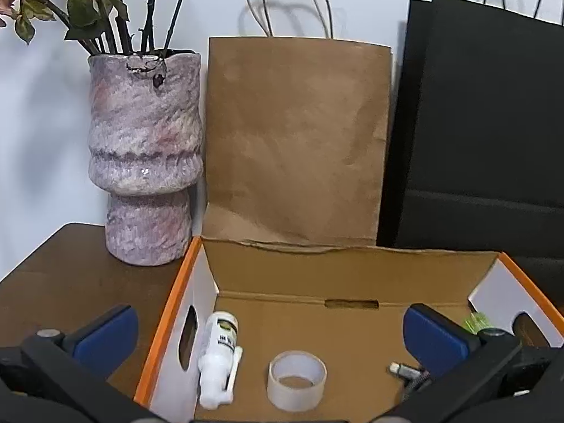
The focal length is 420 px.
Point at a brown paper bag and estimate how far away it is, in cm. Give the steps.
Position in the image: (297, 110)
Edge pixels: (206, 98), (388, 107)
Size in the image = sqrt((388 - 206)^2 + (107 - 98)^2) = 182 px
Actual size: about 20.5 cm
Distance from the camera = focal length * actual size / size in the image = 420 * 20.5 / 182 = 47.3 cm
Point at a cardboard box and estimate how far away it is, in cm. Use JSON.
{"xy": [337, 304], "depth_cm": 42.8}
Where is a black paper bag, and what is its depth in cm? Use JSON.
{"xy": [507, 103], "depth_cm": 36.5}
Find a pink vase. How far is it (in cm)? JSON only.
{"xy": [145, 140], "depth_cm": 40.1}
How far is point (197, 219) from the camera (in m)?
0.531
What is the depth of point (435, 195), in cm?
40.4
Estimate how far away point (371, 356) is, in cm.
35.5
